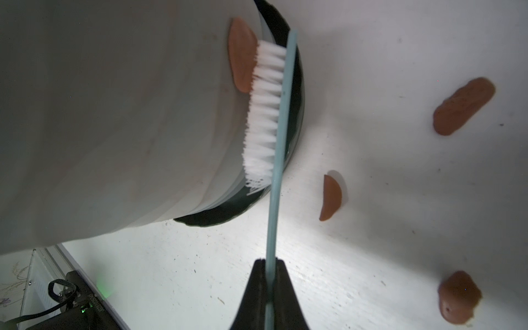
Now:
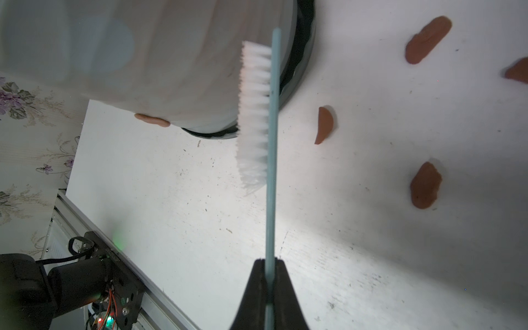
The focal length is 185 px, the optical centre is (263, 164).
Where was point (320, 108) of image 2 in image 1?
[326, 176]
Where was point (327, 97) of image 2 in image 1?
[335, 160]
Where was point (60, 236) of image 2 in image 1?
[42, 270]
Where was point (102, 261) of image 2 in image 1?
[85, 313]
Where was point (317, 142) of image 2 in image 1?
[322, 218]
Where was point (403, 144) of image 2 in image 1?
[429, 236]
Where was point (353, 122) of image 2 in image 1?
[366, 198]
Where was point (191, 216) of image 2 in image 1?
[179, 275]
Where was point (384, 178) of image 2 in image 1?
[404, 274]
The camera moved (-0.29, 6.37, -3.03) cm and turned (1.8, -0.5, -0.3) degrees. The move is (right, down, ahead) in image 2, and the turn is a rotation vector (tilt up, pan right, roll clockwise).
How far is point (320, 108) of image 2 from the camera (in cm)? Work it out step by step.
Match in image 1: (326, 176)
Lens distortion: small
With the camera's turn undone = (326, 176) rotated by (-1.8, 0.5, 0.3) degrees = (328, 182)
Shift in y = 182 − 108 = 74 px
Pixels from centre = 182 − 164 = 18 px
Depth = (focal length × move down − pixels from centre × move ahead) / shift = (185 × 6.37 − 18 × (-3.03)) / 74 = (1178.45 − (-54.54)) / 74 = 1232.99 / 74 = 16.7 cm
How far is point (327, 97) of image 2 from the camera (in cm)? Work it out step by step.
Match in image 1: (335, 160)
Lens distortion: small
With the camera's turn undone = (335, 160) rotated by (-1.8, 0.5, 0.3) degrees = (337, 166)
Shift in y = 166 − 97 = 69 px
Pixels from centre = 166 − 164 = 2 px
Depth = (focal length × move down − pixels from centre × move ahead) / shift = (185 × 6.37 − 2 × (-3.03)) / 69 = (1178.45 − (-6.06)) / 69 = 1184.51 / 69 = 17.2 cm
